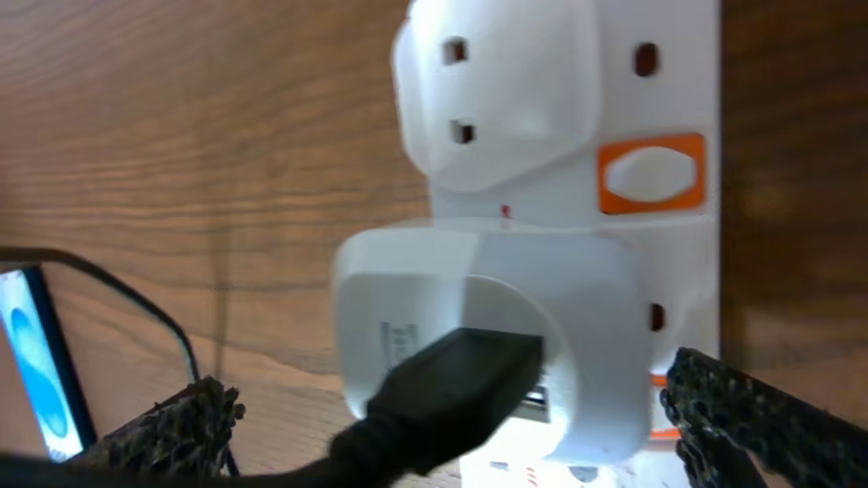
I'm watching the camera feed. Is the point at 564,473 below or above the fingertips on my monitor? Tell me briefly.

The point at 564,473 appears below the fingertips in the camera image.

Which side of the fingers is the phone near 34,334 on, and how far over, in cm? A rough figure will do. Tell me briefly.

28 cm to the left, roughly.

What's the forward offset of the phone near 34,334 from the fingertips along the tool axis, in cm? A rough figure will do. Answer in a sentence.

That'd be 18 cm.

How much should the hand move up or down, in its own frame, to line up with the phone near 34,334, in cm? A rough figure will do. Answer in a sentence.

It's 11 cm down in the gripper's frame.

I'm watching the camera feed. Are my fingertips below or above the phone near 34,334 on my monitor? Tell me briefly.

The fingertips appear below the phone near 34,334 in the photo.

